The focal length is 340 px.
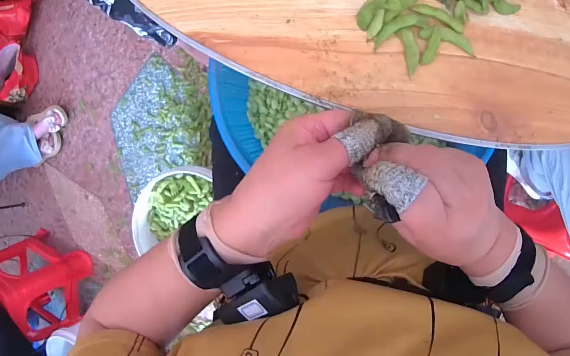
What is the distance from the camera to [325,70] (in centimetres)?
28.2

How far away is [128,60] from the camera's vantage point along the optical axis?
1.156 m

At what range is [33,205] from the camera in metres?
1.341

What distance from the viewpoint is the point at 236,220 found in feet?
0.732

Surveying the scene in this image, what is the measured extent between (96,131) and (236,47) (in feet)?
3.840

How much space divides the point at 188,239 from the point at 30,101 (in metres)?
1.669

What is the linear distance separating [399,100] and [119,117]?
117.4 cm

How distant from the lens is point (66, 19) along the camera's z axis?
119.2 centimetres

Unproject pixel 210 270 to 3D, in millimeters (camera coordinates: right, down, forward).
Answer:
(-53, 67, 232)

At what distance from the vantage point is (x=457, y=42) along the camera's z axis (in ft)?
0.840

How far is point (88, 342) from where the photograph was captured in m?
0.224

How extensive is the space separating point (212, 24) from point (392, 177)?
0.748 ft

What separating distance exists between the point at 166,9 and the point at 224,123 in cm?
18.5

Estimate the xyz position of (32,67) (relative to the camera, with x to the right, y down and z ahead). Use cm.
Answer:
(-123.5, -52.1, 123.8)

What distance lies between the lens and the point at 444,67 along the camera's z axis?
26.3 centimetres

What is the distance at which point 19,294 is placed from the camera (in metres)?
0.859

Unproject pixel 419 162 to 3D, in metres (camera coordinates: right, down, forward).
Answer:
(0.083, -0.009, 0.196)

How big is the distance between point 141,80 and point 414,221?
120.8 cm
